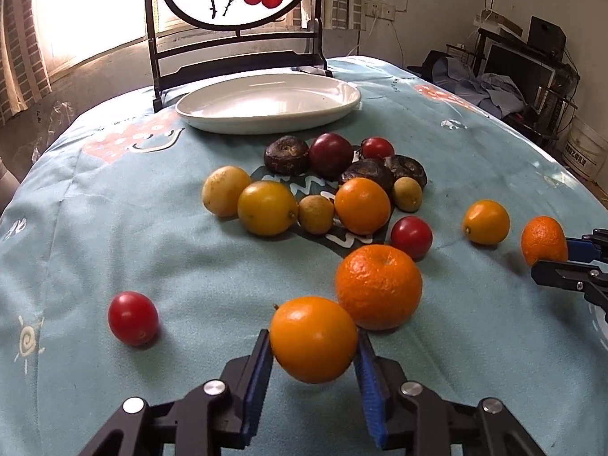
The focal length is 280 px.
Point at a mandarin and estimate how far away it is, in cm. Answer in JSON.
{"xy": [378, 279], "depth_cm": 12.4}
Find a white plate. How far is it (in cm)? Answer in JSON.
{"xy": [295, 101], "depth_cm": 35.9}
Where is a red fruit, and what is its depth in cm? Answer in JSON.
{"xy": [413, 237], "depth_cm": 16.7}
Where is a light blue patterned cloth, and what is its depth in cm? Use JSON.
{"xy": [106, 217], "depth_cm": 19.1}
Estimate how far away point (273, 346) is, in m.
0.107
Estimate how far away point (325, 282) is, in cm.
16.5
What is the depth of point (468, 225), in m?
0.187
